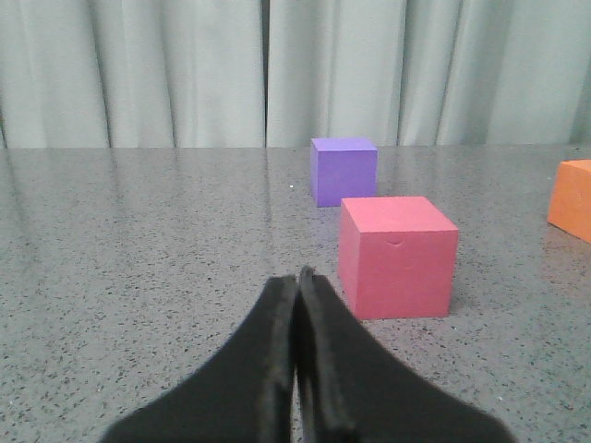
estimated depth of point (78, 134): 697 mm
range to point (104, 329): 274 mm
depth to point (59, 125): 689 mm
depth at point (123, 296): 309 mm
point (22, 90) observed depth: 672 mm
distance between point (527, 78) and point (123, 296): 686 mm
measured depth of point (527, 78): 722 mm
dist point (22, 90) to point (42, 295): 485 mm
